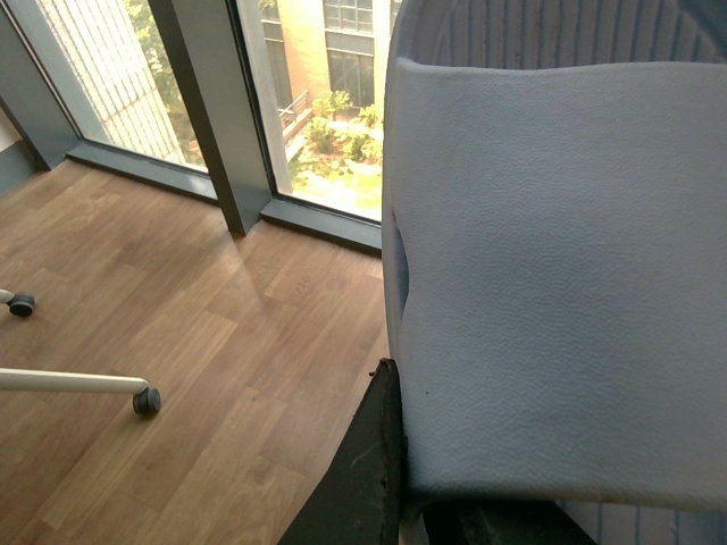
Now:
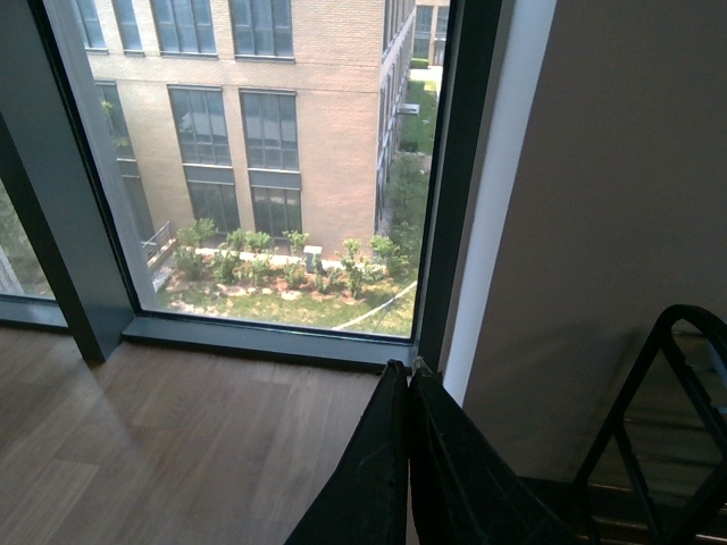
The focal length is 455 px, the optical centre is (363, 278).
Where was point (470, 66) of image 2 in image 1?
out of view
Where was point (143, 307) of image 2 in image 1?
[279, 190]
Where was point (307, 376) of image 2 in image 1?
hidden
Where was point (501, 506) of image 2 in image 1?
on the gripper
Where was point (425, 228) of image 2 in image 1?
hidden
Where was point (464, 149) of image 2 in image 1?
hidden
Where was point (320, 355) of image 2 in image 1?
hidden
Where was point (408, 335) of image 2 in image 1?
hidden
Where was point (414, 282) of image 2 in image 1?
hidden
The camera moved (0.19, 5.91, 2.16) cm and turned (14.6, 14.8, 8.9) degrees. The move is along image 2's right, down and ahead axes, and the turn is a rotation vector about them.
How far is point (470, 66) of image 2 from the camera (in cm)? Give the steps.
Match in image 1: out of view, so can't triangulate
Estimated depth: about 60.1 cm
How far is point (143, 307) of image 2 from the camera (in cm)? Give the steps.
Match in image 1: (279, 190)
Lens distortion: small
Corrected for the turn = (279, 190) rotated by (-14.6, -14.8, -8.9) degrees = (146, 329)
Disparity in y = 329 - 307 = 22 px
Pixels from centre = 329 - 278 = 51 px
Depth = (focal length * move down - pixels from centre * move ahead) / disparity = (455 * 5.91 - 51 * 2.16) / 22 = (2689.05 - 110.16) / 22 = 2578.89 / 22 = 117.2 cm
